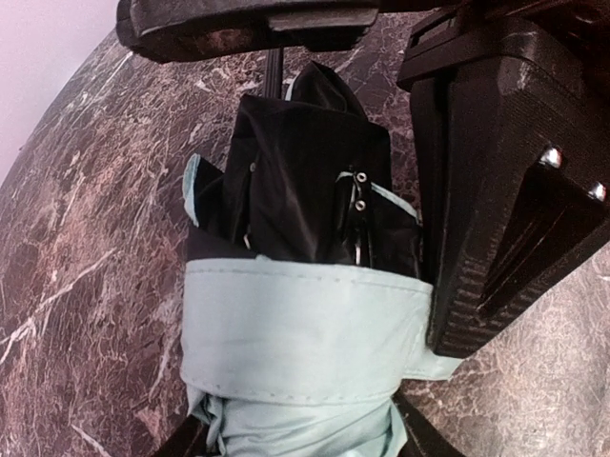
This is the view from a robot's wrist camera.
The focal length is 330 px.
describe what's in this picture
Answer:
A bundled piece of black and pale mint fabric, which looks like a folded umbrella, sits on a brown marbled surface with black gripper parts around it.
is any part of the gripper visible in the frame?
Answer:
Yes, black gripper parts show at the top and right.
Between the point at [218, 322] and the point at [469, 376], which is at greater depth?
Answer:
point at [469, 376]
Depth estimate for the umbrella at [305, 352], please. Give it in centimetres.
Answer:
6.3
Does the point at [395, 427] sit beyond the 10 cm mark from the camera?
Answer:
No.
